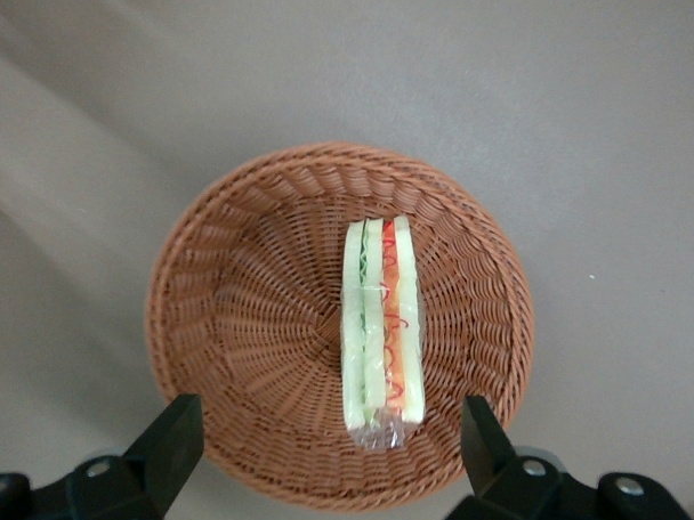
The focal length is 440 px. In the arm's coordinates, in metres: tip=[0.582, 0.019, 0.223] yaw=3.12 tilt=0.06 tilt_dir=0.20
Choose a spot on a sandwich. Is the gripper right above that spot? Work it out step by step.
Sandwich: pixel (385, 323)
Where the gripper would land: (359, 305)
Gap right in the image ≈ 0.017 m
Gap up in the image ≈ -0.009 m
Image right, in the arm's axes = (cos(yaw), sin(yaw)) = (cos(3.12), sin(3.12)) = (-1.000, 0.022)
Image up, in the arm's axes = (-sin(yaw), cos(yaw)) = (-0.022, -1.000)
Move = gap right · image right + gap up · image up = 0.017 · (-1.000, 0.022) + (-0.009) · (-0.022, -1.000) = (-0.017, 0.009) m
Goal = tip + move = (0.582, 0.019) + (-0.017, 0.009) = (0.565, 0.028) m
Distance to move = √((-0.017)² + 0.009²) = 0.019 m
Lined up (within 0.02 m)? 0.019 < 0.02, so yes
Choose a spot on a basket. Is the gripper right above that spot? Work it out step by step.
Basket: pixel (228, 323)
Where the gripper would land: (359, 305)
Gap right in the image ≈ -0.117 m
Gap up in the image ≈ -0.039 m
Image right, in the arm's axes = (cos(yaw), sin(yaw)) = (cos(3.12), sin(3.12)) = (-1.000, 0.022)
Image up, in the arm's axes = (-sin(yaw), cos(yaw)) = (-0.022, -1.000)
Move = gap right · image right + gap up · image up = -0.117 · (-1.000, 0.022) + (-0.039) · (-0.022, -1.000) = (0.118, 0.036) m
Goal = tip + move = (0.582, 0.019) + (0.118, 0.036) = (0.700, 0.055) m
Distance to move = √(0.118² + 0.036²) = 0.123 m
Lined up (within 0.02 m)? 0.123 ≥ 0.02, so no
